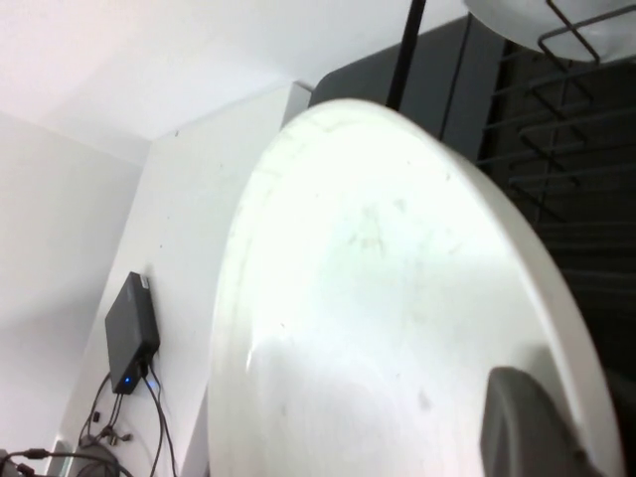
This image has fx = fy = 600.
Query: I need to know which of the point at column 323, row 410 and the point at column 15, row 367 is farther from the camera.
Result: I'd go with the point at column 15, row 367.
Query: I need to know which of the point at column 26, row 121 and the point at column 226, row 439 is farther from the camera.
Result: I'd go with the point at column 26, row 121.
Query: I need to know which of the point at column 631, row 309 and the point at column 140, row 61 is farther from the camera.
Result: I'd go with the point at column 140, row 61.
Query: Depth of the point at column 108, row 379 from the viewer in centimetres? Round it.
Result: Its depth is about 105 cm.
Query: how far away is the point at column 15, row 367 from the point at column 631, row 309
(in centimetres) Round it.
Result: I get 119 cm.
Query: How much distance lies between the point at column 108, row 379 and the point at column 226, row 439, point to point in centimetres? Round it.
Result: It's about 88 cm.
